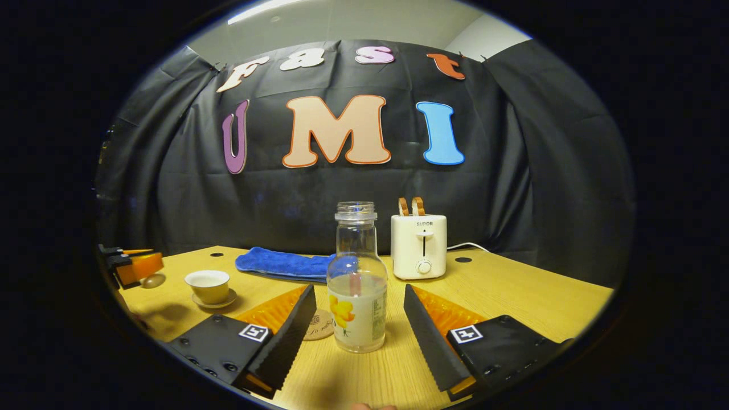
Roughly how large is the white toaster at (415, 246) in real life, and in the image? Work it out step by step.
True span ~ 13.0 cm
Edges: (390, 246), (446, 246)
Span in pixels = 446 - 390 = 56 px
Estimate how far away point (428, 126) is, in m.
0.57
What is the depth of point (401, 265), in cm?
40.0
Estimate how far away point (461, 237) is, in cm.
61.3
